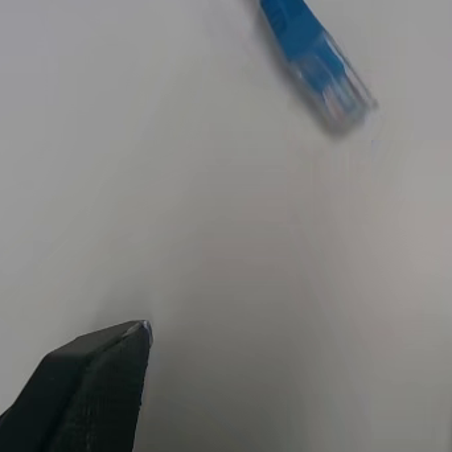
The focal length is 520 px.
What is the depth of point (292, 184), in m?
0.117
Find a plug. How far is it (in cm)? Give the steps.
Pixel: (329, 89)
Opposite edges: (284, 60), (327, 32)
Size in the image = sqrt((327 - 284)**2 + (60 - 32)**2) = 51 px
Physical size ~ 1.2 cm
Depth = focal length * physical size / size in the image = 520 * 1.2 / 51 = 12.2 cm
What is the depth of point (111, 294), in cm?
10.4
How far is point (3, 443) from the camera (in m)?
0.061
